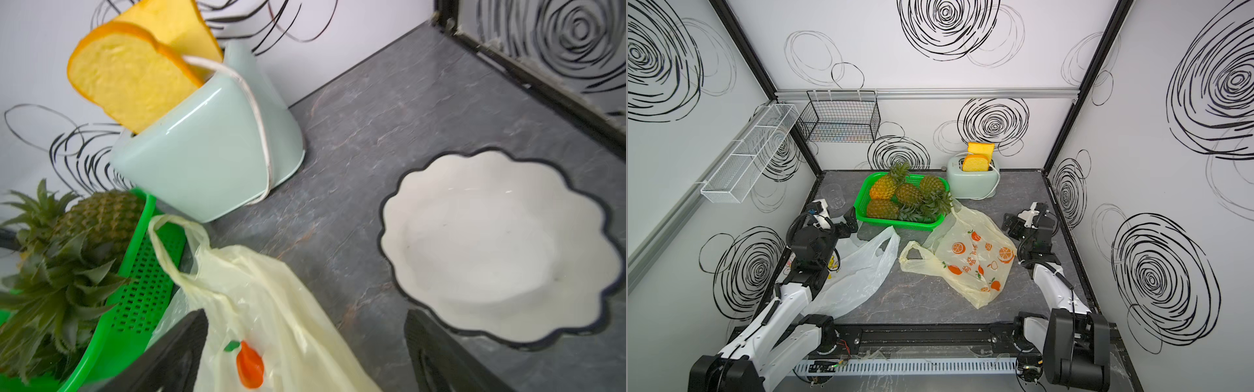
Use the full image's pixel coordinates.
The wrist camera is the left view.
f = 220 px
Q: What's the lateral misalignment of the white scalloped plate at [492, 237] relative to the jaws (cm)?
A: It comes to 15.5 centimetres right.
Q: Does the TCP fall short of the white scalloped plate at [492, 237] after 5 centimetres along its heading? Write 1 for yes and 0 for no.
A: 1
